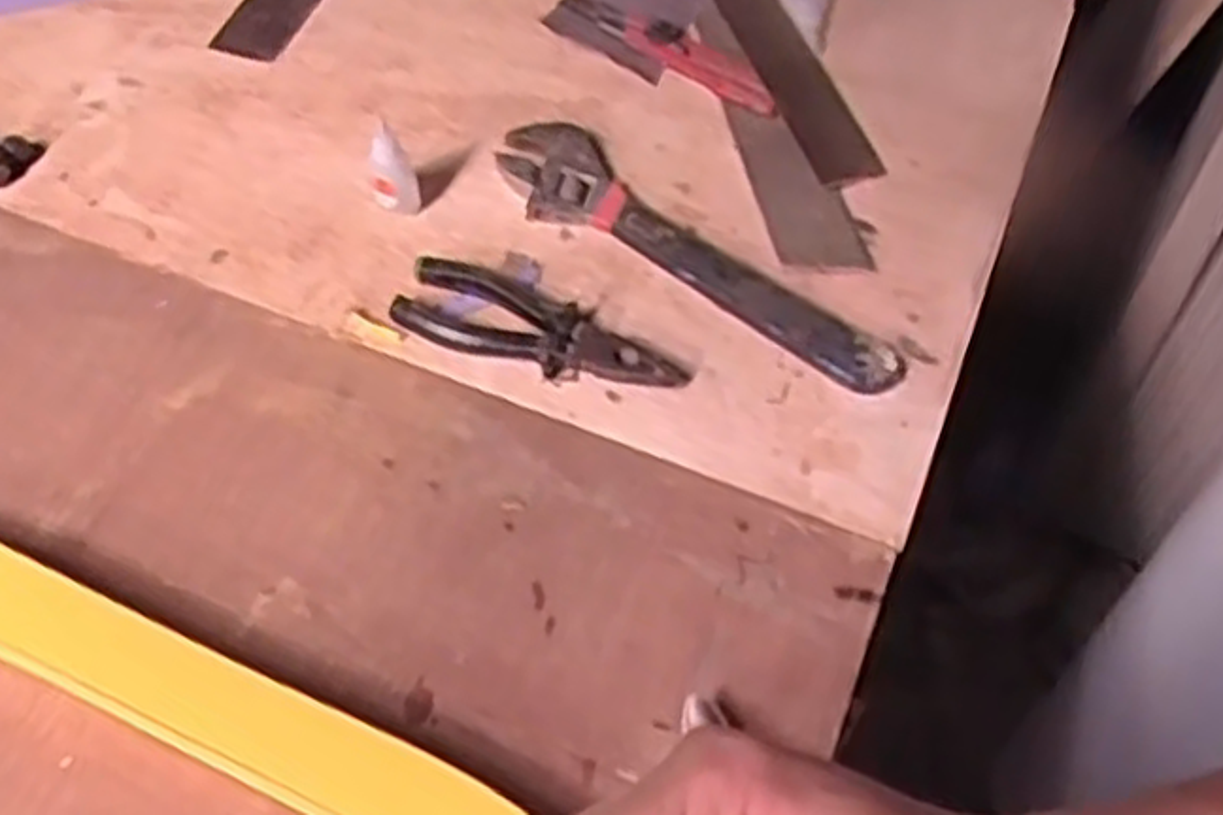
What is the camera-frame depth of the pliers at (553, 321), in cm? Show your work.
Edge pixels: (398, 295), (688, 383)
Real size across the view ≈ 18.3 cm
Size in the image = √((688 − 398)² + (383 − 295)²) = 303 px
Focal length ≈ 1230 px
Distance from the camera = focal length × real size / size in the image = 1230 × 18.3 / 303 = 74.3 cm
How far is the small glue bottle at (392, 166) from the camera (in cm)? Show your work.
Edge pixels: (379, 120), (411, 214)
Real size across the view ≈ 6.4 cm
Size in the image = √((411 − 379)² + (214 − 120)²) = 99 px
Distance from the camera = focal length × real size / size in the image = 1230 × 6.4 / 99 = 79.5 cm
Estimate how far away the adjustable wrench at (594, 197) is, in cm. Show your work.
Edge pixels: (496, 153), (905, 372)
Real size across the view ≈ 29.2 cm
Size in the image = √((905 − 496)² + (372 − 153)²) = 464 px
Distance from the camera = focal length × real size / size in the image = 1230 × 29.2 / 464 = 77.4 cm
